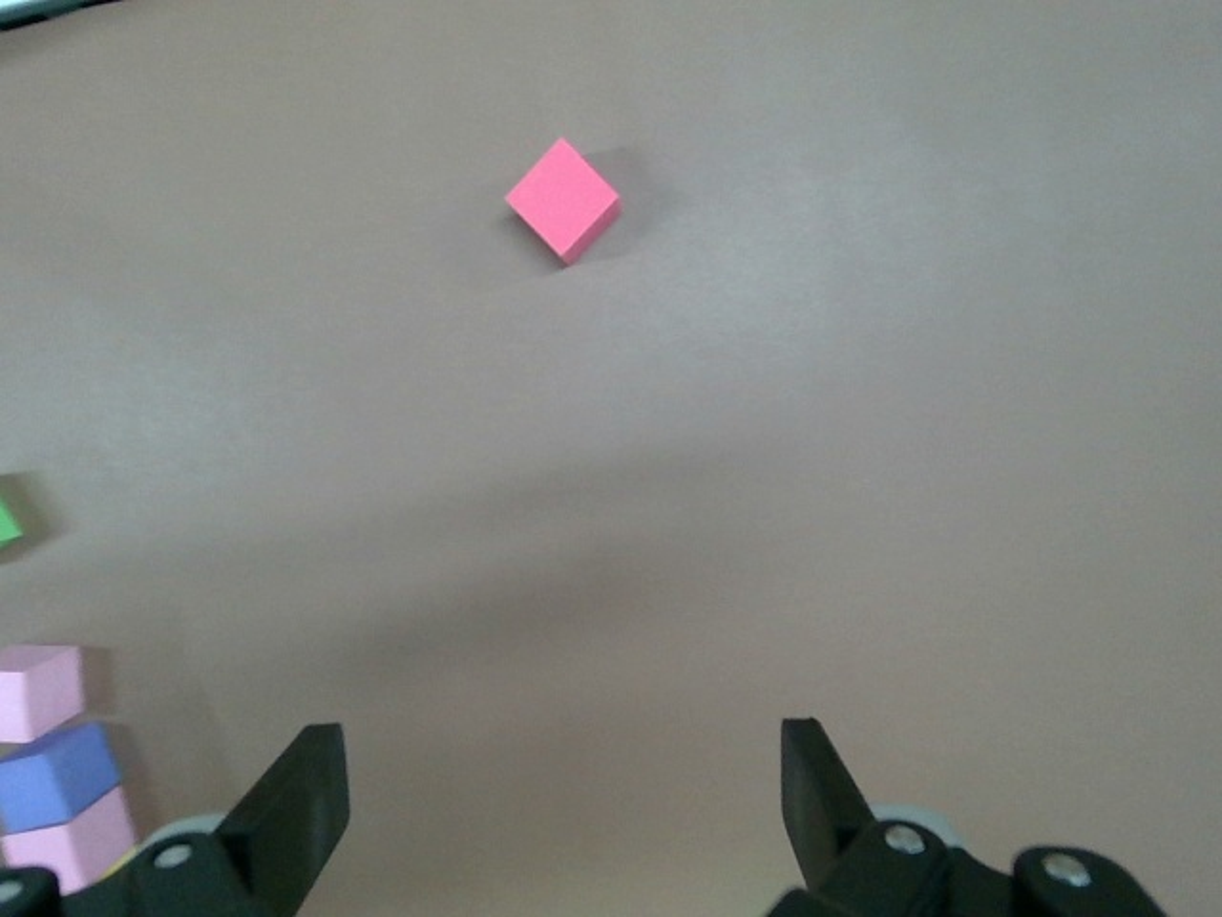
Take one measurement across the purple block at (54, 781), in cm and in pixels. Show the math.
Physical size ≈ 7.3 cm
Endpoints: (40, 740), (68, 820)
Size in the image = sqrt((68 - 40)^2 + (820 - 740)^2) = 85 px
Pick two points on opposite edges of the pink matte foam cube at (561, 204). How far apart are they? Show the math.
Physical size ≈ 5.7 cm
Endpoints: (536, 230), (594, 172)
Size in the image = sqrt((594 - 536)^2 + (230 - 172)^2) = 82 px
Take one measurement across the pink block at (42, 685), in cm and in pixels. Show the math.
Physical size ≈ 7.7 cm
Endpoints: (42, 646), (42, 734)
Size in the image = 734 - 646 = 88 px
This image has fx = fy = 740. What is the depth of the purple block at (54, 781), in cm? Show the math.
Depth = focal length * physical size / size in the image = 740 * 7.3 / 85 = 63.6 cm
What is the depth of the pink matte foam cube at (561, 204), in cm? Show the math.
Depth = focal length * physical size / size in the image = 740 * 5.7 / 82 = 51.4 cm
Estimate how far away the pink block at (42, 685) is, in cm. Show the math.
Depth = focal length * physical size / size in the image = 740 * 7.7 / 88 = 64.8 cm
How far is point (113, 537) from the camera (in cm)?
65.8
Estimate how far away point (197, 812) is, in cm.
69.4
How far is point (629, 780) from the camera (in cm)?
65.7
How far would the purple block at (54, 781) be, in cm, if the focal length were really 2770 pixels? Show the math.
Depth = focal length * physical size / size in the image = 2770 * 7.3 / 85 = 237.9 cm
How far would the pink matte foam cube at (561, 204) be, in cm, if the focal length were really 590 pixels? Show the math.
Depth = focal length * physical size / size in the image = 590 * 5.7 / 82 = 41.0 cm
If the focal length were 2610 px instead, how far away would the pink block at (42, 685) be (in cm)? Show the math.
Depth = focal length * physical size / size in the image = 2610 * 7.7 / 88 = 228.4 cm
